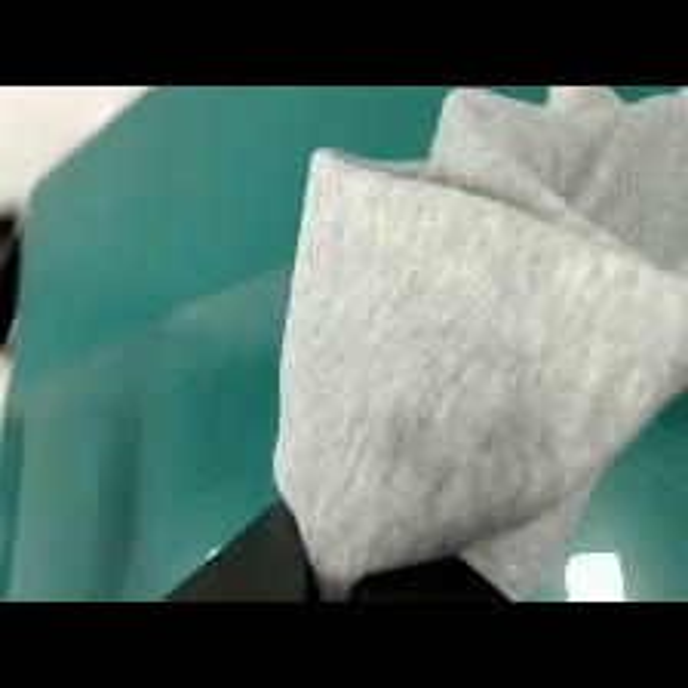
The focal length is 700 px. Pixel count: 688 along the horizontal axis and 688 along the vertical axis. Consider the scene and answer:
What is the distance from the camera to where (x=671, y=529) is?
388 mm

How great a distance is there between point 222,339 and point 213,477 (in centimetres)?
13.3

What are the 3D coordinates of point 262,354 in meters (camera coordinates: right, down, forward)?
(-0.033, -0.025, 0.635)

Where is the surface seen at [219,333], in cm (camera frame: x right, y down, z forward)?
(-7.7, -4.8, 68.4)

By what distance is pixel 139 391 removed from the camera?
76.7cm

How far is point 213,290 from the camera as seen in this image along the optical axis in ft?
2.30

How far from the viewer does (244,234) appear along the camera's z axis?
0.68 metres

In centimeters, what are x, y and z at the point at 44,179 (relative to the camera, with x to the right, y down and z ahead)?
(-36.7, -29.2, 101.7)

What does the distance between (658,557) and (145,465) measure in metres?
0.49

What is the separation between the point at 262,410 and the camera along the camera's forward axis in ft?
2.04

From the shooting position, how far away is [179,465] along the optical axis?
692 mm

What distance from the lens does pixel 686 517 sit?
0.39 m

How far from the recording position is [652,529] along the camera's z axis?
1.292ft

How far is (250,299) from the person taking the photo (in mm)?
659

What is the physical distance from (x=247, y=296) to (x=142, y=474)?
0.730ft
